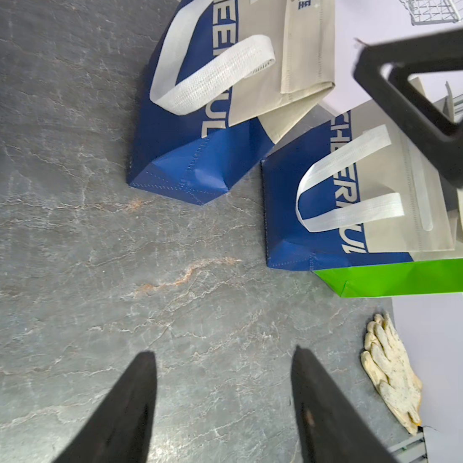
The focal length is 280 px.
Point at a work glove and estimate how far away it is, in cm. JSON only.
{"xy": [391, 377], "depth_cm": 60.9}
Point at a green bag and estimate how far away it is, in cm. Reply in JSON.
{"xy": [423, 273], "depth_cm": 43.1}
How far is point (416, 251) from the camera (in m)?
0.313
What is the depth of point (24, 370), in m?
0.267
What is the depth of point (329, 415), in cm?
7.1
